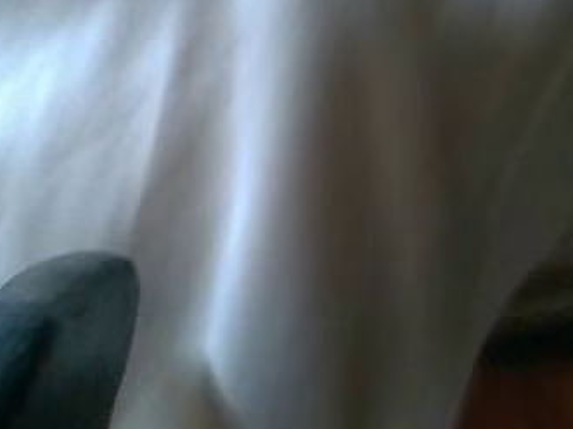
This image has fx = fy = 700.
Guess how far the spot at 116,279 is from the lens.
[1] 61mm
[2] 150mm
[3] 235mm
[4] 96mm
4
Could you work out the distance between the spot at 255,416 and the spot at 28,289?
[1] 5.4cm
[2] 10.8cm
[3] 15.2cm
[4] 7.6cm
1
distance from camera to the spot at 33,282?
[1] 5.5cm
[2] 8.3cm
2
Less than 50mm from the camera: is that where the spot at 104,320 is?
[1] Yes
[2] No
2
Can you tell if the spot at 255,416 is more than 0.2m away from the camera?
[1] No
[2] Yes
1
